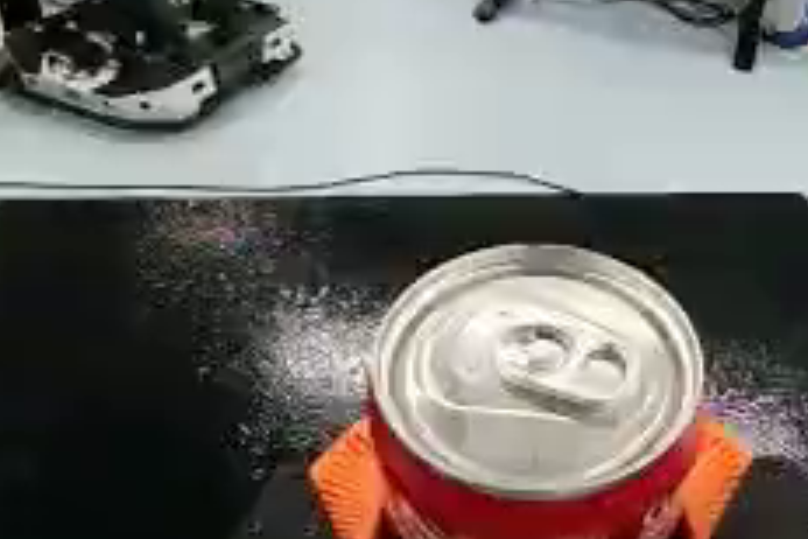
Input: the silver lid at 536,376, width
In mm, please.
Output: 54 millimeters
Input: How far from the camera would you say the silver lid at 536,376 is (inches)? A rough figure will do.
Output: 5 inches
